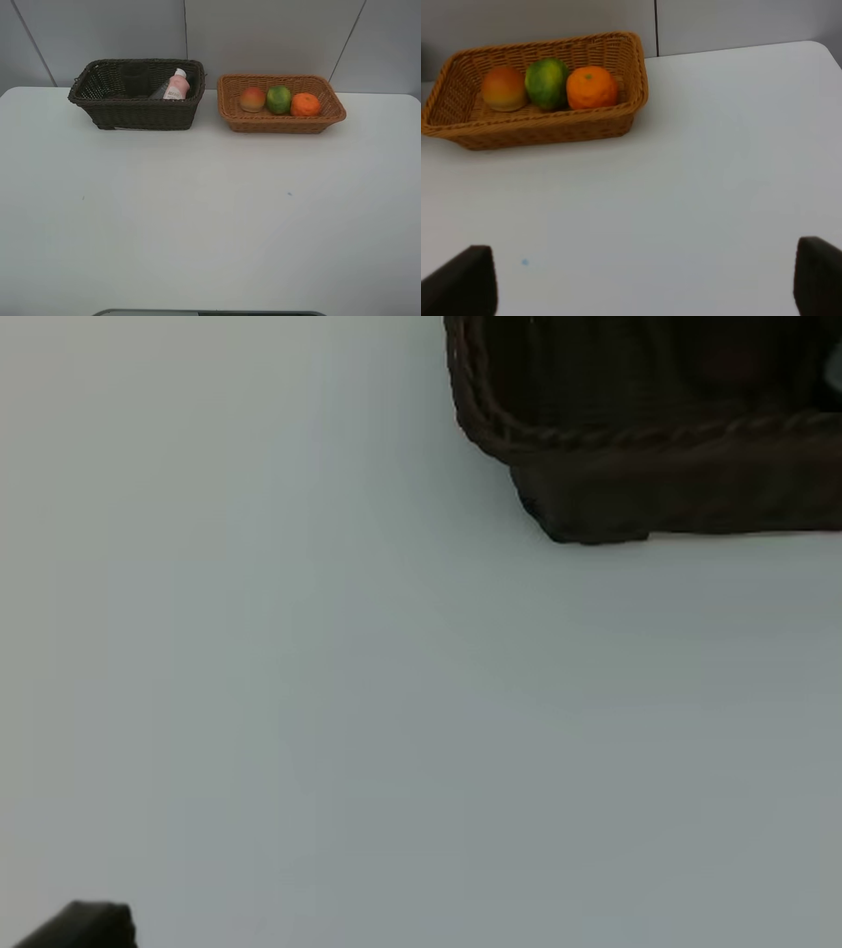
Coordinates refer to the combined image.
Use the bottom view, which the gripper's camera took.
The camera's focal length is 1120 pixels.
Q1. What's the z-distance of the dark basket at pixel [742, 465] from the camera? In centimetres, please.
A1. 43.1

Q2. Assess if pixel [770, 541] is at a larger distance from the camera than pixel [565, 468]. (Y/N)
A2. Y

Q3. Is pixel [601, 530] more than 80 centimeters from where the picture was taken? (Y/N)
A3. N

Q4. Along the viewing direction, how far away is pixel [289, 830]? In centimetres, please.
A4. 45.8

Q5. Now find how far pixel [567, 721] is from the dark basket at pixel [742, 465]. In centimetres, please.
A5. 12.5

Q6. Tell me how far into the scene pixel [605, 491] sits, measured from the camera. In centimetres, please.
A6. 44.9

Q7. Taking depth into account, what's the distance between pixel [474, 470] and pixel [565, 468]? In centimetres, please.
A7. 11.2

Q8. Need depth of pixel [474, 470] from the camera. In centimetres, please.
A8. 53.2

